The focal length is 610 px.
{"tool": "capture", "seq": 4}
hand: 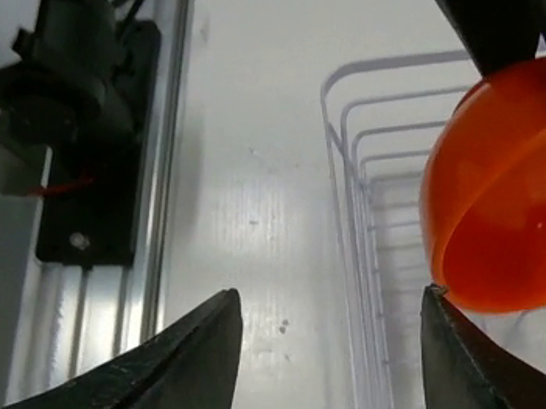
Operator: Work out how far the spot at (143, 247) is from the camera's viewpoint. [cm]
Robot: 44.7 centimetres
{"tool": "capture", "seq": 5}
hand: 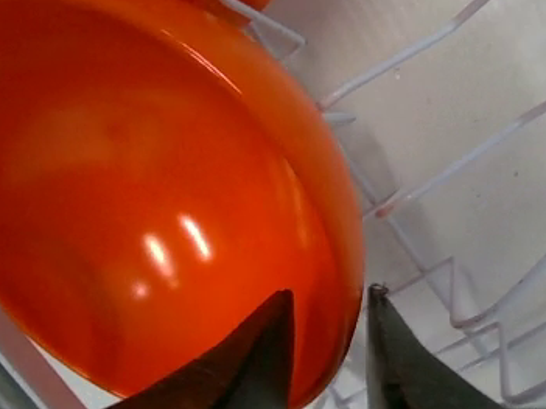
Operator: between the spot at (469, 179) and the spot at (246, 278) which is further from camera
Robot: the spot at (469, 179)
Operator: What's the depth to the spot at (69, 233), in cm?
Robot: 17.9 centimetres
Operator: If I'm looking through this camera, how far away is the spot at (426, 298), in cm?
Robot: 24.4 centimetres
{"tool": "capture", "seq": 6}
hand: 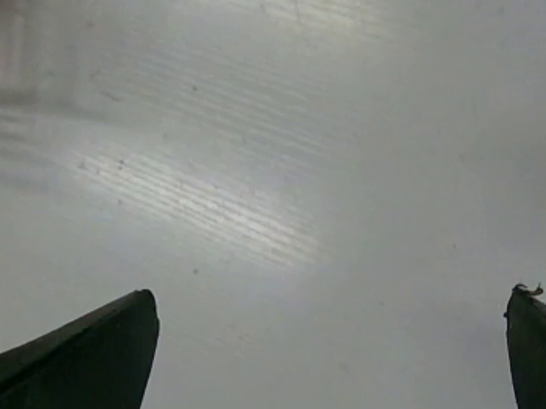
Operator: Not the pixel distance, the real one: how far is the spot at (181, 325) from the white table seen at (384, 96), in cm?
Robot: 17.5 centimetres
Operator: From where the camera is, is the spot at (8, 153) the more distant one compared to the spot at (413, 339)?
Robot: yes
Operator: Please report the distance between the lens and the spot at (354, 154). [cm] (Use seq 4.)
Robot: 43.5 centimetres
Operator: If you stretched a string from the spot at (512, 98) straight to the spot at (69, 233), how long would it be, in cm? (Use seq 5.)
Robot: 15.5 centimetres
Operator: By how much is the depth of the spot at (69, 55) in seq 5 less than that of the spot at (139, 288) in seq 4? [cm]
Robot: 28.4 centimetres
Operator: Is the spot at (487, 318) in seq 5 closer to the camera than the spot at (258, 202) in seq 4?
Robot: yes
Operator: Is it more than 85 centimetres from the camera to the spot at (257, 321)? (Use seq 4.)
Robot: no
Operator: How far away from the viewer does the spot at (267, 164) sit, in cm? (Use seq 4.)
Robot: 45.7 centimetres
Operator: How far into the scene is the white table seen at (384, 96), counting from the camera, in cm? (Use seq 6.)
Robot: 30.3 centimetres
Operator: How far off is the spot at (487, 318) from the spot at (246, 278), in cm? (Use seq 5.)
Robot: 11.5 centimetres
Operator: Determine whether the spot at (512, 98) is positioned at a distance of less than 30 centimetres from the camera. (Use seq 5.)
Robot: yes
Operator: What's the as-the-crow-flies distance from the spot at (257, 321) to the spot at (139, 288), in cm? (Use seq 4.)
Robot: 8.7 centimetres
